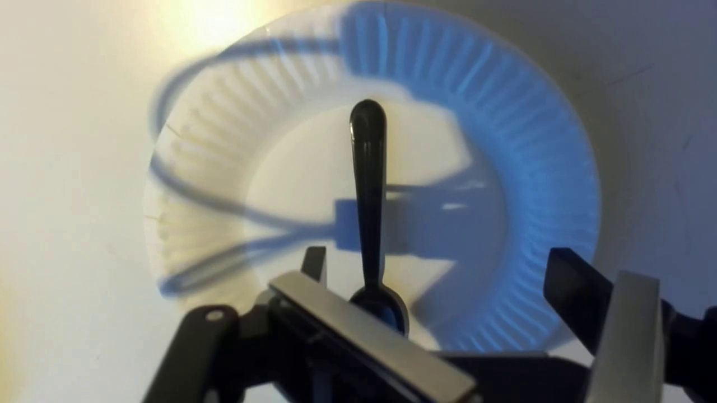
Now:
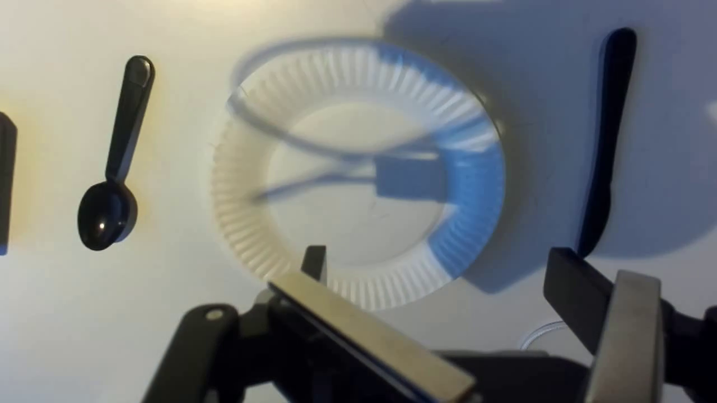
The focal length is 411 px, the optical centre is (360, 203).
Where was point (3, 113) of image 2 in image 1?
out of view
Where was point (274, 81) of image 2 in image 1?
[211, 105]
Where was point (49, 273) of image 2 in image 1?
out of view
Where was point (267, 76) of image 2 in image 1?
[199, 101]
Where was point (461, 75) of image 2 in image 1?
[485, 20]
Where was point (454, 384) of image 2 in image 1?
on the gripper
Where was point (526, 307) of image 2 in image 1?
hidden
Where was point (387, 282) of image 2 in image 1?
hidden
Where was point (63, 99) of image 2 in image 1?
out of view
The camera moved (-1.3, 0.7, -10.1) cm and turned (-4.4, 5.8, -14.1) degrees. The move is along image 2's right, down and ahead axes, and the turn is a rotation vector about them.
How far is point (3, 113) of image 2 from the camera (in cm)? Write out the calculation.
Same point in image 1: out of view, so can't triangulate
Depth ~ 28.8 cm
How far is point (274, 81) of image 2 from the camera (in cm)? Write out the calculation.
Same point in image 1: (211, 105)
Lens distortion: small
With the camera's turn undone = (211, 105) rotated by (4.4, -5.8, 14.1) degrees = (193, 25)
Shift in x = 193 - 274 = -81 px
Pixels from centre = 193 - 360 = -167 px
Depth = (focal length * move right - pixels from centre * move ahead) / shift = (411 * (-1.3) - (-167) * (-10.1)) / (-81) = (-534.3 - 1686.7) / (-81) = -2221 / (-81) = 27.4 cm
